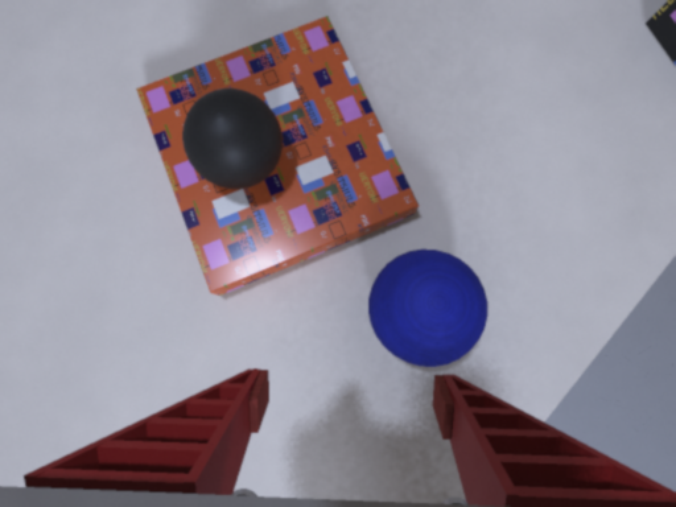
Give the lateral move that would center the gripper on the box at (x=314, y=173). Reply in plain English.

Just about 2.5 centimetres to the left.

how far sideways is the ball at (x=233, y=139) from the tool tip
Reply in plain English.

About 6.3 centimetres to the left, I think.

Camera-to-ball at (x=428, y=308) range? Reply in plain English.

Roughly 20.6 centimetres from the viewpoint.

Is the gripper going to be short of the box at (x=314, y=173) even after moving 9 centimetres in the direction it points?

yep

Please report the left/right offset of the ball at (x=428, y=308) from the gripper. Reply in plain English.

3.8 centimetres to the right or so.

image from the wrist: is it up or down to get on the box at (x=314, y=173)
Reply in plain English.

It has to go up to point at the box at (x=314, y=173).

